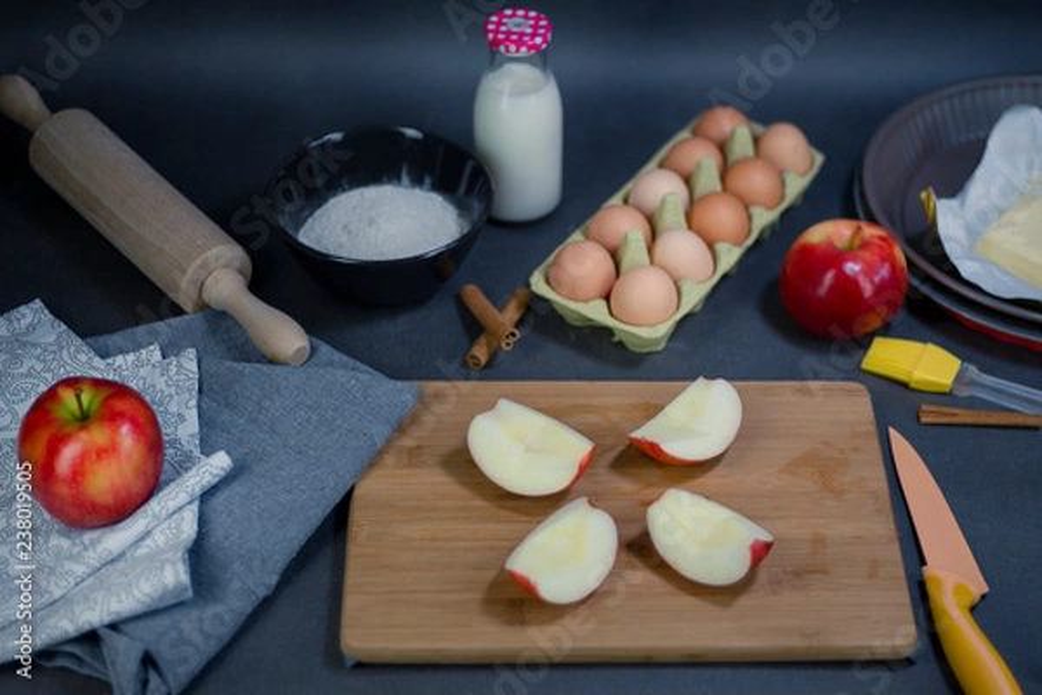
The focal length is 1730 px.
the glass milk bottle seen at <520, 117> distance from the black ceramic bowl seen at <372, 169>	12 cm
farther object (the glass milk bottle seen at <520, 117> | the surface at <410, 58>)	the surface at <410, 58>
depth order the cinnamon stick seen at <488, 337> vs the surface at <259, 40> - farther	the surface at <259, 40>
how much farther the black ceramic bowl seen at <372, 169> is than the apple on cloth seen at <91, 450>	25 cm
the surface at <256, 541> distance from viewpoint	98 cm
